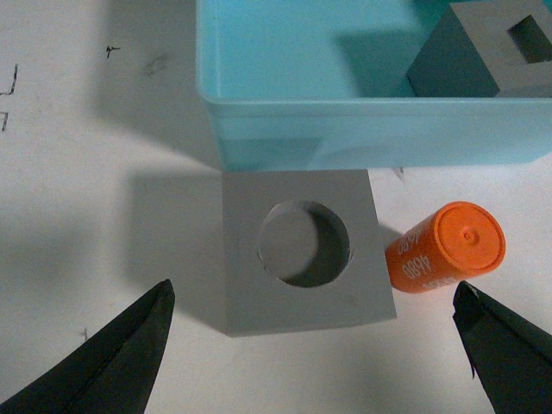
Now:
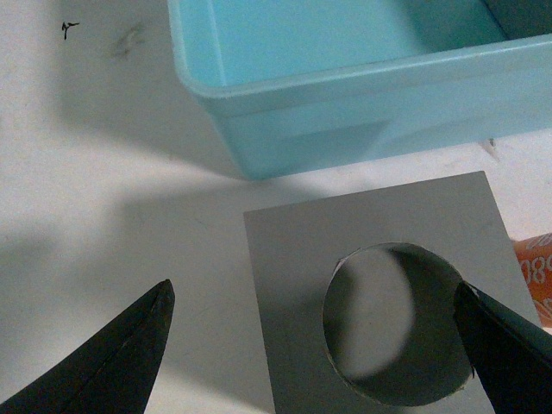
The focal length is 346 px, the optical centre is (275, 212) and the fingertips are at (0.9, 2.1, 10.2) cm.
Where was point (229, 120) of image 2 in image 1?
[221, 120]
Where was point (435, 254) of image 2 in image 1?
[330, 209]
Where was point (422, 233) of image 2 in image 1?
[324, 197]
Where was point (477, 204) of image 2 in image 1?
[360, 187]
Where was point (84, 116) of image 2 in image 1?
[113, 112]
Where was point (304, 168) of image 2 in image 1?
[266, 167]
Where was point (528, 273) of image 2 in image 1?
[401, 247]
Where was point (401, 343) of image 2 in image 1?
[307, 263]
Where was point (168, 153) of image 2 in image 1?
[172, 146]
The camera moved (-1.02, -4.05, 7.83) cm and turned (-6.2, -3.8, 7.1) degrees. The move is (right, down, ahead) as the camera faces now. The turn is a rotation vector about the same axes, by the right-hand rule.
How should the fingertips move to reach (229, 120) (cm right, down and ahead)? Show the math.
In image 1: (221, 120)
Lens distortion: small
Without the rotation = (221, 120) rotated by (6.2, 3.8, -7.1) degrees = (229, 86)
Shift in y = 86 - 120 = -34 px
Pixels from centre = 86 - 212 = -126 px
Depth = (focal length · move down - pixels from centre · move ahead) / shift = (346 · (-4.05) - (-126) · 7.83) / (-34) = (-1401.3 - (-986.58)) / (-34) = -414.72 / (-34) = 12.2 cm
Right of the camera = (x - centre x) · depth / focal length = (229 - 275) · 12.2 / 346 = -1.6 cm
Down from the camera = (y - centre y) · depth / focal length = (120 - 212) · 12.2 / 346 = -3.2 cm
From the fingertips = (right, down, depth) - fingertips = (-1.6, -3.2, 12.2) - (0.9, 2.1, 10.2) = (-2.5, -5.3, 2.0) cm
Between the fingers? no
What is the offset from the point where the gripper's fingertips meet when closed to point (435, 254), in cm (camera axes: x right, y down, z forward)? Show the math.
In image 1: (330, 209)
Lens distortion: small
Without the rotation = (330, 209) rotated by (6.2, 3.8, -7.1) degrees = (351, 163)
Shift in y = 163 - 254 = -91 px
Pixels from centre = 163 - 212 = -49 px
Depth = (focal length · move down - pixels from centre · move ahead) / shift = (346 · (-4.05) - (-49) · 7.83) / (-91) = (-1401.3 - (-383.67)) / (-91) = -1017.63 / (-91) = 11.2 cm
Right of the camera = (x - centre x) · depth / focal length = (435 - 275) · 11.2 / 346 = 5.2 cm
Down from the camera = (y - centre y) · depth / focal length = (254 - 212) · 11.2 / 346 = 1.4 cm
From the fingertips = (right, down, depth) - fingertips = (5.2, 1.4, 11.2) - (0.9, 2.1, 10.2) = (4.3, -0.7, 1.0) cm
Between the fingers? maybe
